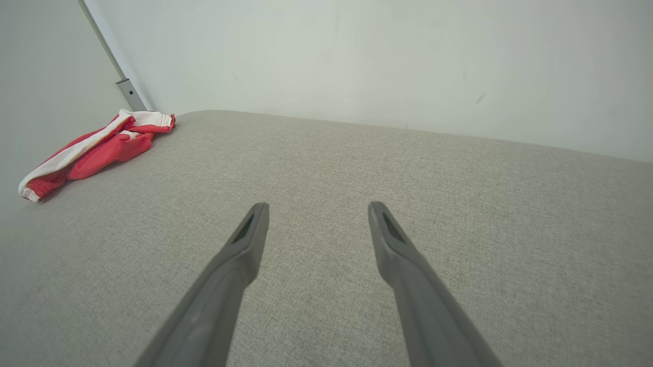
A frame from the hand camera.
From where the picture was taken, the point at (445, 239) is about 18.8 centimetres away.
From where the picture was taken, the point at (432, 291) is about 6.6 centimetres away.
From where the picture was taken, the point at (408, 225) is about 20.2 centimetres away.
